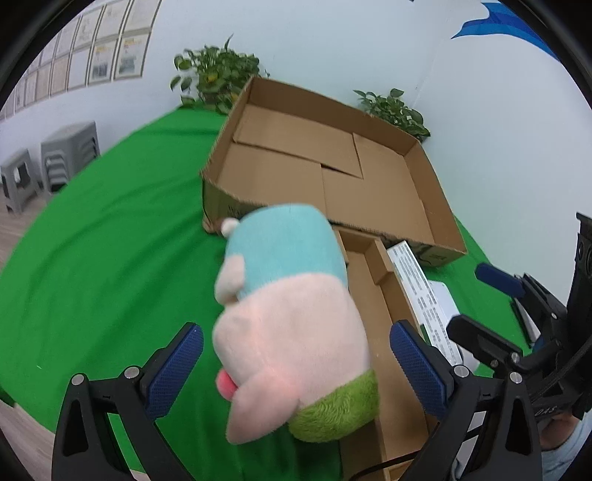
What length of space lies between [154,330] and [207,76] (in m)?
1.261

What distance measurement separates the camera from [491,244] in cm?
59.8

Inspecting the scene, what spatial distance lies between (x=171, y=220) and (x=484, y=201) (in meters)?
0.983

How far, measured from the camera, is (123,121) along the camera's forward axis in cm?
104.1

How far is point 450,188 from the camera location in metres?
0.802

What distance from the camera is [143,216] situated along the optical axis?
0.306 metres

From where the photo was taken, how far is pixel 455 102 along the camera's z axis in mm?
717

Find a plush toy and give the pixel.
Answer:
(289,318)

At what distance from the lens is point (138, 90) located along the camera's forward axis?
0.914 m

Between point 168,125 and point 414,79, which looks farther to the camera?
point 414,79

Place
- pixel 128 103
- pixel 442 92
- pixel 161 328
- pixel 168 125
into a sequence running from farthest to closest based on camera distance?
pixel 128 103
pixel 442 92
pixel 168 125
pixel 161 328

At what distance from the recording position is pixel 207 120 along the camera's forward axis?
736 millimetres

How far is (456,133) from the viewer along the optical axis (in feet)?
2.459

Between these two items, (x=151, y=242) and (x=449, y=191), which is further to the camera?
(x=449, y=191)

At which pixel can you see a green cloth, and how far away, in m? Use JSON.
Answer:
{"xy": [110, 241], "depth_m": 0.253}

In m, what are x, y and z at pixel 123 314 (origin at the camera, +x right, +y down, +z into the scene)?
(-0.201, 0.071, 0.200)

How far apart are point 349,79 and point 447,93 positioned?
0.580 meters

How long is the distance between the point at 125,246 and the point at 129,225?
0.045 m

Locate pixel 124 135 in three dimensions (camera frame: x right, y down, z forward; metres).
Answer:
(-1.245, -0.853, 1.112)
